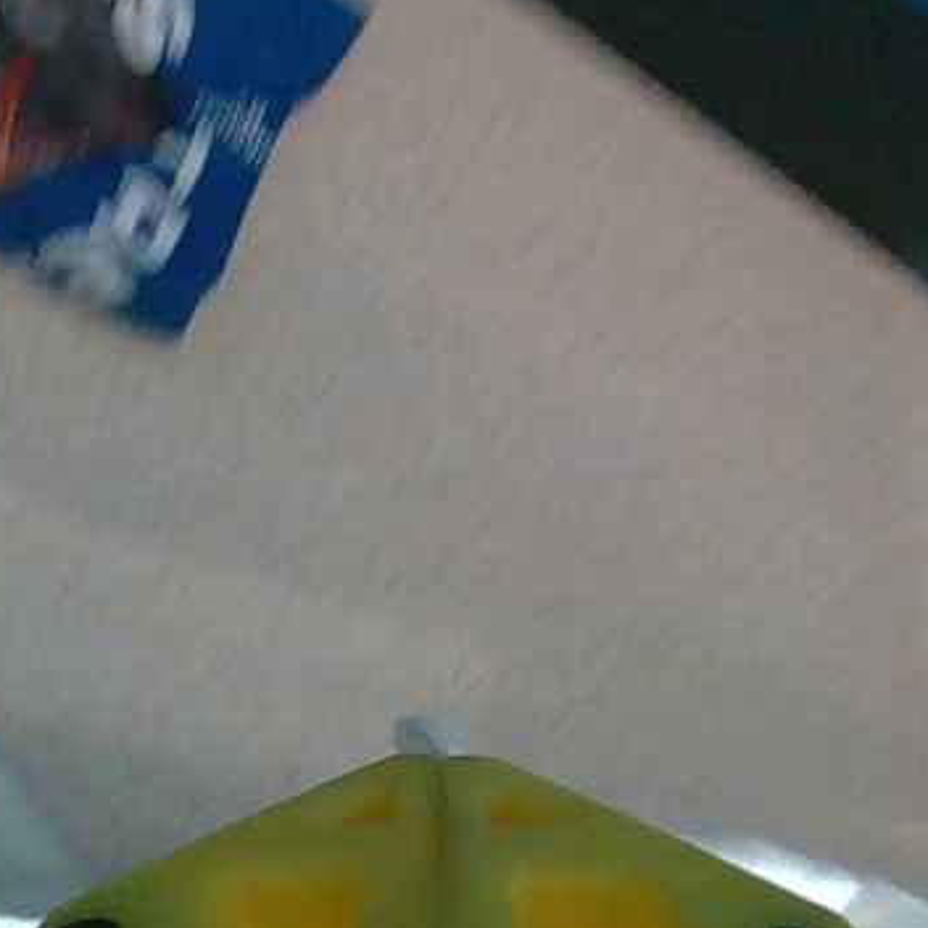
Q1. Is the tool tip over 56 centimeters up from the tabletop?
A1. no

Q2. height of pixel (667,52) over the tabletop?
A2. 2.5 centimeters

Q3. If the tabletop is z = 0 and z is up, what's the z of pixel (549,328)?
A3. 0.0 centimeters

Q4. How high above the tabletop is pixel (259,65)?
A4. 2.7 centimeters

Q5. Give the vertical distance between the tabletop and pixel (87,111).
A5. 3.5 centimeters

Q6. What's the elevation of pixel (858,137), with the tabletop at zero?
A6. 5.7 centimeters

